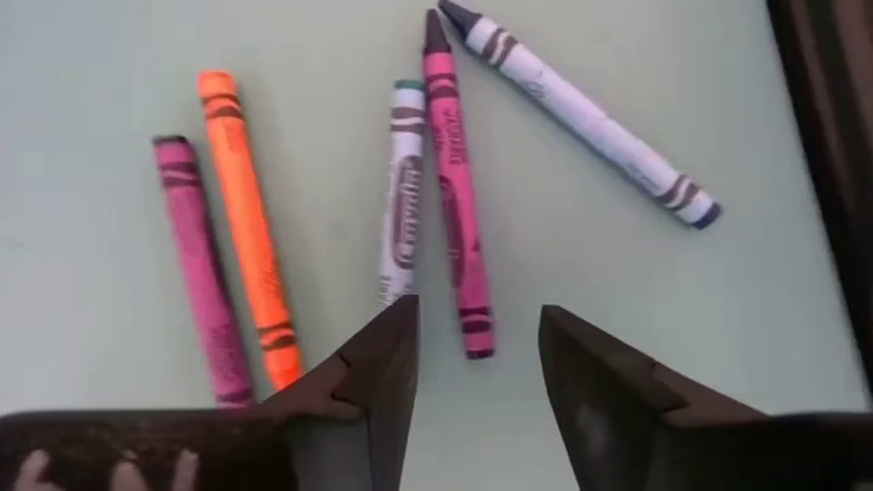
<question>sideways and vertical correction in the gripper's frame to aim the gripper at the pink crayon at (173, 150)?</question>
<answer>Move 77mm left and 40mm up.</answer>
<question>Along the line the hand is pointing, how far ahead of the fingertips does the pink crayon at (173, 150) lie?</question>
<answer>13mm.</answer>
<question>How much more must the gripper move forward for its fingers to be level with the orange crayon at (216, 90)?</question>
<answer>Approximately 18mm.</answer>
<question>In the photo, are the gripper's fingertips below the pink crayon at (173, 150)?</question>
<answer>Yes.</answer>
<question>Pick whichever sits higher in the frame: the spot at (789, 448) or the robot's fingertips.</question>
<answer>In the frame, the robot's fingertips appear higher than the spot at (789, 448).</answer>
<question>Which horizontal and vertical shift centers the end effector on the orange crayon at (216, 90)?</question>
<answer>Go 66mm left and 54mm up.</answer>
